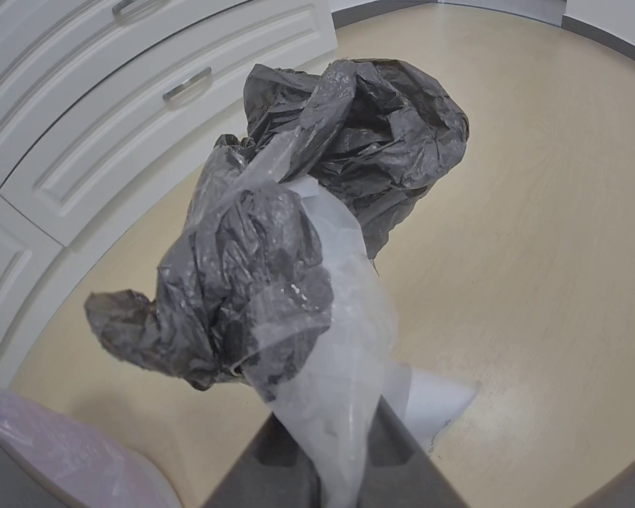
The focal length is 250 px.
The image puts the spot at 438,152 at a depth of 7.1cm.
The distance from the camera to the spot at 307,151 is 6.8cm.
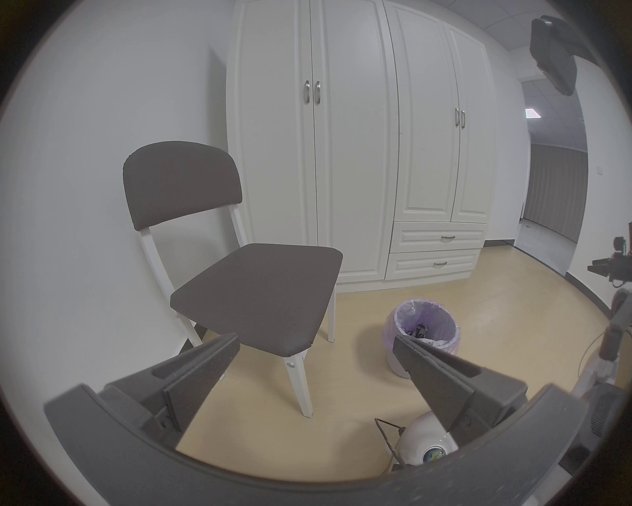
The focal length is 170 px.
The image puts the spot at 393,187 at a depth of 76.6cm.
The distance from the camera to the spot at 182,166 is 34.6cm.
